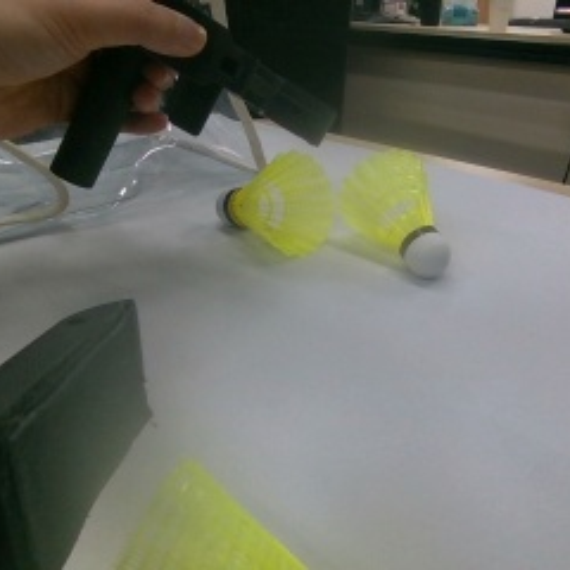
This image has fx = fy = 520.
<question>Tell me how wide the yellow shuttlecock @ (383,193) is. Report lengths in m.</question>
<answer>Roughly 0.05 meters.</answer>
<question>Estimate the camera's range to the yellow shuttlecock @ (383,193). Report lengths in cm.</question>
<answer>It's roughly 32 centimeters from the lens.</answer>
